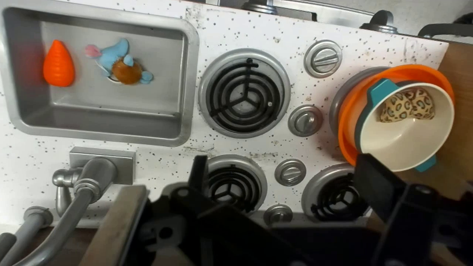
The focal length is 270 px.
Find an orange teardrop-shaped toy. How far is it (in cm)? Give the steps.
Pixel: (59, 64)
Endpoints: (59, 40), (59, 86)
Apparent size = 86 - 40 = 46 px
Real size ≈ 7.4 cm
Distance = focal length * real size / apparent size = 270 * 7.4 / 46 = 43.4 cm
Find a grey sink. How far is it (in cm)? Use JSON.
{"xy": [111, 135], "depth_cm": 42.9}
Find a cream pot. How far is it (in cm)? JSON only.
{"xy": [399, 146], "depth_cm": 39.8}
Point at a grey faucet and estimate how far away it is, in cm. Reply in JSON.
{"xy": [99, 171], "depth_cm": 40.3}
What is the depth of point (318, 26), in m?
0.382
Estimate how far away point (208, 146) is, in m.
0.450
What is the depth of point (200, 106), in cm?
41.4
